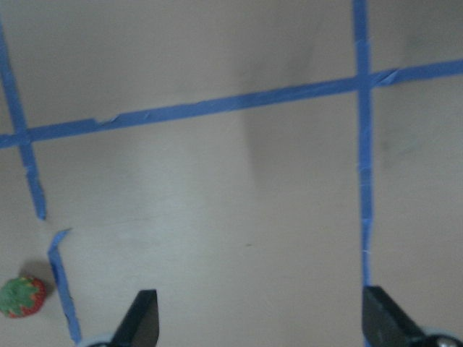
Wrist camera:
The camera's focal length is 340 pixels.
> Is the small red strawberry inside 10 cm of the manipulator's finger tips? (Y/N)
N
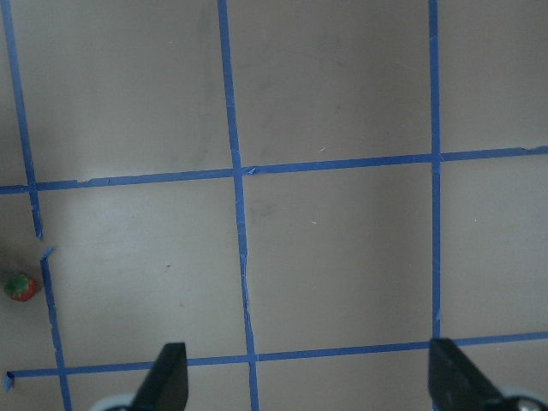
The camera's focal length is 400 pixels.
> Is the small red strawberry inside 81 cm of the manipulator's finger tips? (Y/N)
Y
